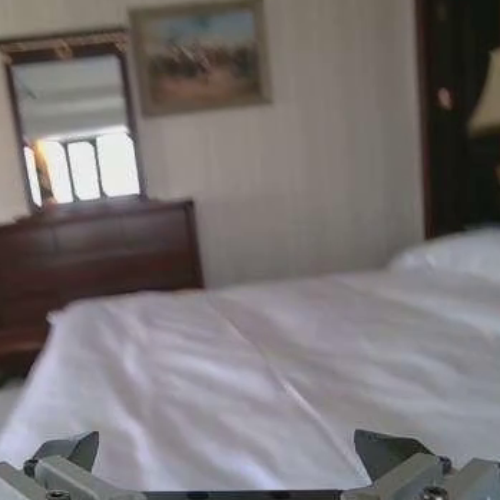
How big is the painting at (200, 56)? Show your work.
True size ≈ 80.1 cm
Edges: (136, 63), (267, 50)
Size in the image = sqrt((267 - 136)^2 + (63 - 50)^2) = 132 px
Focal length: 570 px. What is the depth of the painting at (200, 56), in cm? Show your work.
Depth = focal length * true size / size in the image = 570 * 80.1 / 132 = 345.9 cm
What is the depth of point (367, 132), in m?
3.606
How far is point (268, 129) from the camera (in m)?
3.524
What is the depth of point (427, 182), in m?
3.609
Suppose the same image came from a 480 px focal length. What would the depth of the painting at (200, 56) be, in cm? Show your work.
Depth = focal length * true size / size in the image = 480 * 80.1 / 132 = 291.3 cm
